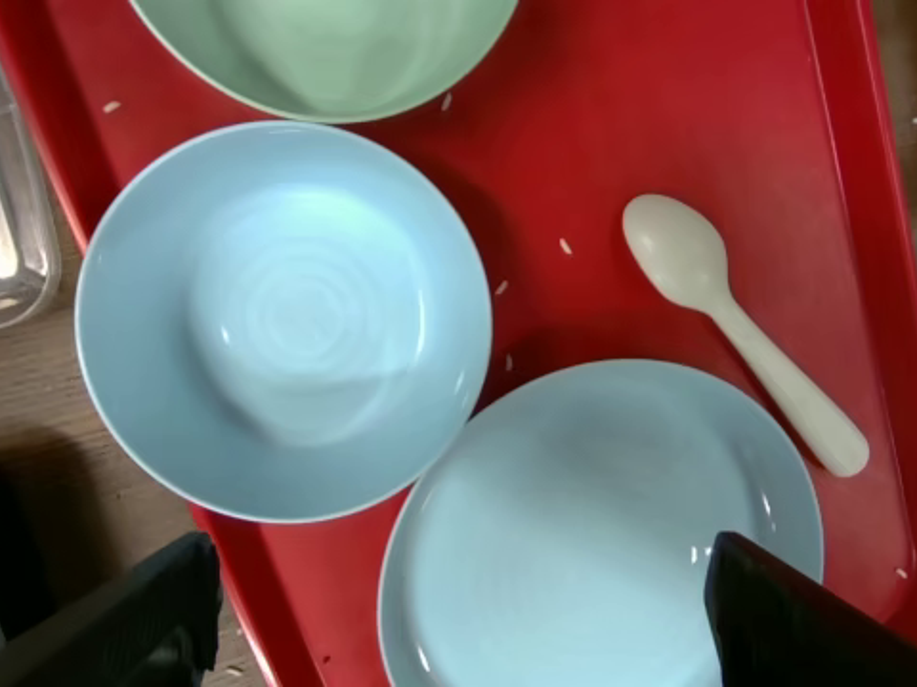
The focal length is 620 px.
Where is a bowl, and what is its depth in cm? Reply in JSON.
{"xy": [283, 292], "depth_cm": 22.4}
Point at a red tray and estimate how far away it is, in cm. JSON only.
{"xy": [700, 102], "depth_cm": 24.4}
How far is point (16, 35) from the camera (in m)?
0.19
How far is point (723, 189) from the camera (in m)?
0.25
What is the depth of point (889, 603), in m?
0.29
